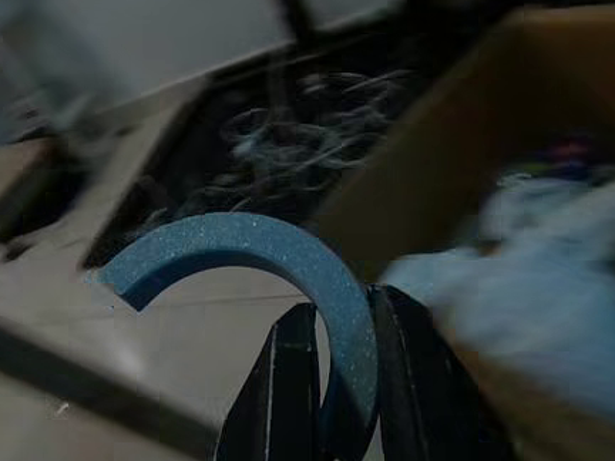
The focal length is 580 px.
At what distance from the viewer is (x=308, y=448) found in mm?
70

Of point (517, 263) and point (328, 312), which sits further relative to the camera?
point (517, 263)

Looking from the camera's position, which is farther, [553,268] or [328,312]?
[553,268]

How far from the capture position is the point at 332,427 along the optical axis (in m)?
0.09

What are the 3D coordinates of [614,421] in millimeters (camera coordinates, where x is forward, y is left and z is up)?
(306, -161, -101)

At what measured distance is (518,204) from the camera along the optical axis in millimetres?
485

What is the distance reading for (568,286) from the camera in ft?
1.16

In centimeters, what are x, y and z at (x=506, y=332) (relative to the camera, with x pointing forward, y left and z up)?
(33.8, -11.5, -6.0)

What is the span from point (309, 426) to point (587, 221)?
0.40 meters

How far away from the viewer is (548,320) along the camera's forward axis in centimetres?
32.9

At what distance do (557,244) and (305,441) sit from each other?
1.232 ft

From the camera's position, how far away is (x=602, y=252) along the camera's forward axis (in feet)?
1.26

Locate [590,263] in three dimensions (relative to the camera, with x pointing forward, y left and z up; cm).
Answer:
(37.7, -18.2, -2.2)

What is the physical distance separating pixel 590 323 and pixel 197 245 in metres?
0.29

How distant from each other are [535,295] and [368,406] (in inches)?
11.27

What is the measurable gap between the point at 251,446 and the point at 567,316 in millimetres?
298

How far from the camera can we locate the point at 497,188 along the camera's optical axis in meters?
0.59

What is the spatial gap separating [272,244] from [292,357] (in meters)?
0.03

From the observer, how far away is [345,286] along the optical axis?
0.10 meters

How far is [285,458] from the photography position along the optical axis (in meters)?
0.07
